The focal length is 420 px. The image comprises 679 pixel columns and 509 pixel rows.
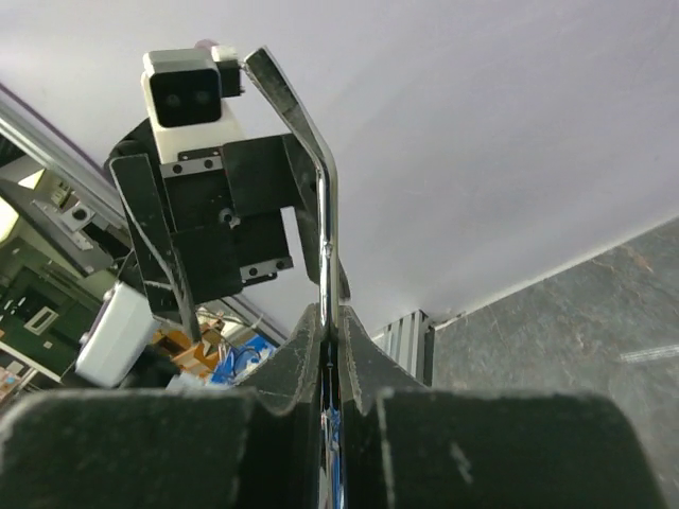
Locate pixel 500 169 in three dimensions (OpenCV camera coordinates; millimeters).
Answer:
(237, -126, 603)

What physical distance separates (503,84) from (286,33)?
0.29 m

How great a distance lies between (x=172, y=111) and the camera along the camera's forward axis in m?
0.27

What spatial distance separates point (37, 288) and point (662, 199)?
608.6 centimetres

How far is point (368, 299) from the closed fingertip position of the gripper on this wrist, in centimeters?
67.1

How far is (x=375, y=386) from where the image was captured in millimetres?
76

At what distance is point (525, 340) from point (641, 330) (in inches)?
5.50

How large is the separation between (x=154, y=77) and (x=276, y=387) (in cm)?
23.6

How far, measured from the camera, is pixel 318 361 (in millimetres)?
93

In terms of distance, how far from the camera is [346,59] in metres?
0.55

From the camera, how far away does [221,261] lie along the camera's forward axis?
0.918ft

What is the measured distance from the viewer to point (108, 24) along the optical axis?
591 mm

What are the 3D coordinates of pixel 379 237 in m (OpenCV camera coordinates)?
(0.072, -0.032, 0.720)

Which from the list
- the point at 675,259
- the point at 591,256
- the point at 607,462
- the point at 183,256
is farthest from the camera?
the point at 591,256

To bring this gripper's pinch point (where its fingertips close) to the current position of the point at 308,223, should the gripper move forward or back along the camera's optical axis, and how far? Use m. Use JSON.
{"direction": "forward", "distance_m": 0.115}

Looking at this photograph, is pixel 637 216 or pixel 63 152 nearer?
pixel 637 216

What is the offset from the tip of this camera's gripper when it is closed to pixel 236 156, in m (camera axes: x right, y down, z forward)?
(-0.066, -0.087, 0.127)

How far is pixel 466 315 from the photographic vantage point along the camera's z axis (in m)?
0.69

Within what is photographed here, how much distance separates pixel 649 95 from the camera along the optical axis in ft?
1.66

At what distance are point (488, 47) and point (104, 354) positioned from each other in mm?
584

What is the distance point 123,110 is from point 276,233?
0.53 m

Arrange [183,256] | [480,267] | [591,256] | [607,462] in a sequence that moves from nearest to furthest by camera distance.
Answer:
[607,462], [183,256], [591,256], [480,267]

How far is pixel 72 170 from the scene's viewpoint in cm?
74.8

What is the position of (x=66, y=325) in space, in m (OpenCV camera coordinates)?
(-3.381, 0.867, 5.115)

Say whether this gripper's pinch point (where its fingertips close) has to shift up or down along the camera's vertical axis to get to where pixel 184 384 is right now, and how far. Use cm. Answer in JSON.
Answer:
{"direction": "down", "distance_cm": 15.1}

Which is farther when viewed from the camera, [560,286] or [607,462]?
[560,286]

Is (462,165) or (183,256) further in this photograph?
(462,165)
